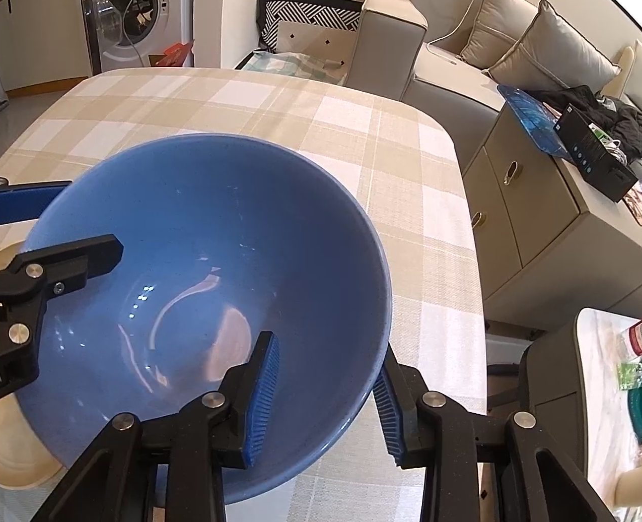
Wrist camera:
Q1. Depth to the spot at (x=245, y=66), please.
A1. 1.210 metres.

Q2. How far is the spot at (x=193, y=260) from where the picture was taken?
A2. Somewhere near 0.177 metres.

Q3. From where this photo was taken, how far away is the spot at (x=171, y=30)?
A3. About 0.865 metres from the camera.

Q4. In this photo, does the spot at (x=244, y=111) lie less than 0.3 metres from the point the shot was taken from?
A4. No.

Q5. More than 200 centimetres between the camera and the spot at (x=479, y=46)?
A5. No.

